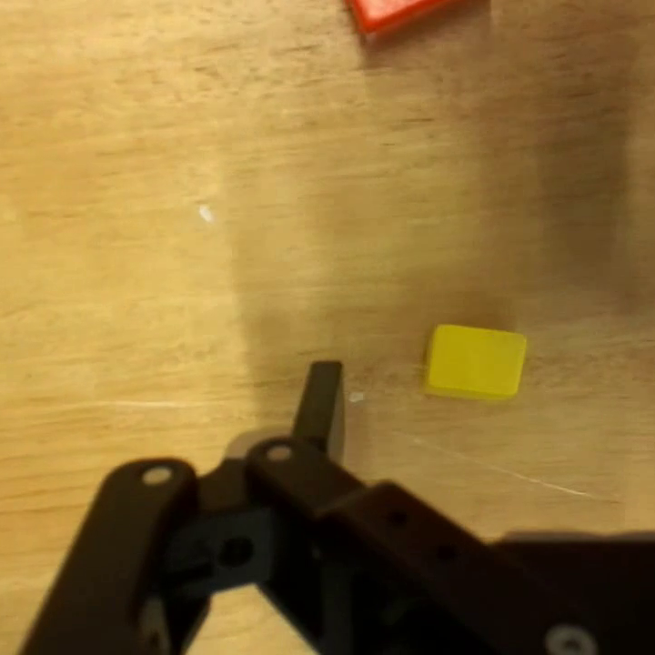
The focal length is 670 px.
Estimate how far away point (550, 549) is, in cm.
9.5
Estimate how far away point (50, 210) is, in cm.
20.4
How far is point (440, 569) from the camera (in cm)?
8.1
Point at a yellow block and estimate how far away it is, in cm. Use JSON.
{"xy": [477, 356], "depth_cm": 20.1}
